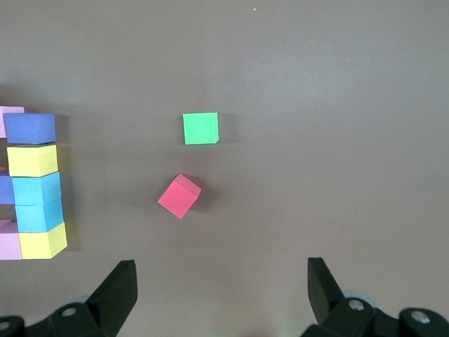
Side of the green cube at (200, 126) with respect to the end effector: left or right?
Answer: left
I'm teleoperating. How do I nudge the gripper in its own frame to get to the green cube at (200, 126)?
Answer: 6.6 cm to the left, 7.4 cm up and 41.6 cm forward
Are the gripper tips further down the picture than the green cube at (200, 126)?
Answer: yes
